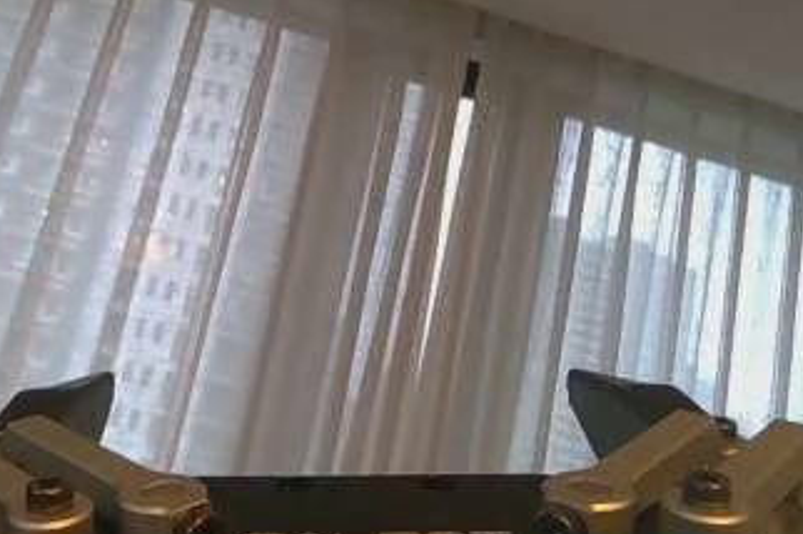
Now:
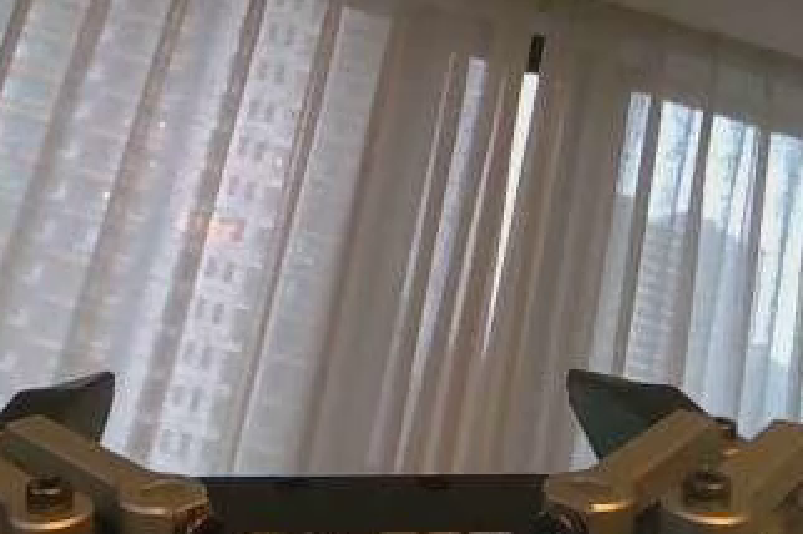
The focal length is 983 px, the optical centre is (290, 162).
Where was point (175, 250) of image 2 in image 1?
[113, 269]
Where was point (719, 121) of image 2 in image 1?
[648, 147]
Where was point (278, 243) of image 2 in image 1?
[215, 262]
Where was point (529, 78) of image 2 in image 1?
[465, 103]
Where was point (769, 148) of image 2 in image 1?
[695, 174]
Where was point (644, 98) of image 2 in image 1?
[576, 124]
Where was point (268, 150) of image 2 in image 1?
[208, 169]
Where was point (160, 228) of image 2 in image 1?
[95, 249]
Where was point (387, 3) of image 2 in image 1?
[326, 26]
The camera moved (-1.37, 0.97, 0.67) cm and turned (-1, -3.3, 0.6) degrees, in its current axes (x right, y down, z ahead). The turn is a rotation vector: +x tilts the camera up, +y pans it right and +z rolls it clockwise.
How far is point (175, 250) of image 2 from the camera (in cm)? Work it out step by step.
Match in image 1: (113, 269)
Lens distortion: small
Without the rotation = (113, 269) rotated by (1, 3.3, -0.6) degrees = (172, 252)
Shift in x = 172 - 175 = -3 px, too small to triangulate
Depth ≈ 235.2 cm
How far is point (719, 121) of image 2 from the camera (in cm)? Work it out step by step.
Match in image 1: (648, 147)
Lens distortion: small
Without the rotation = (648, 147) rotated by (1, 3.3, -0.6) degrees = (713, 125)
Shift in x = 713 - 719 = -6 px, too small to triangulate
Depth ≈ 265.8 cm
